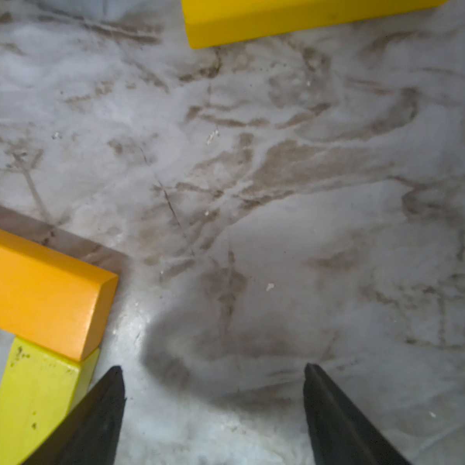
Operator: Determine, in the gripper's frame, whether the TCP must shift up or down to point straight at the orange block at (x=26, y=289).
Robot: Up
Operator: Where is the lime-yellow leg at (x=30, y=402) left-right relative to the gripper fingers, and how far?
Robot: 7.2 cm to the left
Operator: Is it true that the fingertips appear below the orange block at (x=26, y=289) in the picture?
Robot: Yes
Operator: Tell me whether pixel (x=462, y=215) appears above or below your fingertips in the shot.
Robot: Above
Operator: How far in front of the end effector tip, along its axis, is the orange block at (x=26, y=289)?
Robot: About 1.4 cm
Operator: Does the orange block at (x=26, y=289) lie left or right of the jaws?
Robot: Left
